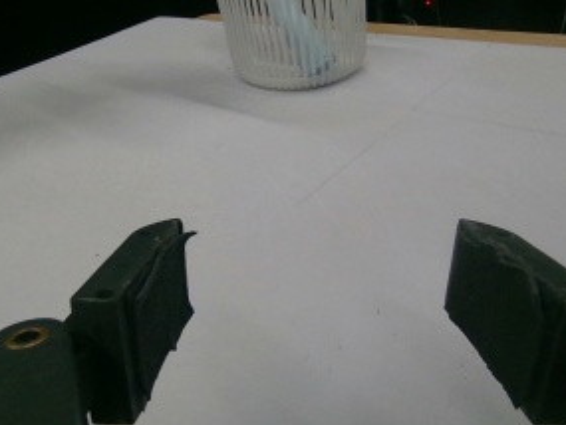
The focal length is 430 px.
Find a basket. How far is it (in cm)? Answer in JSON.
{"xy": [261, 54], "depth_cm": 35.2}
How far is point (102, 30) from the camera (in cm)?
67.7
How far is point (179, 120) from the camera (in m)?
0.351
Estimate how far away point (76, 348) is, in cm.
7.1
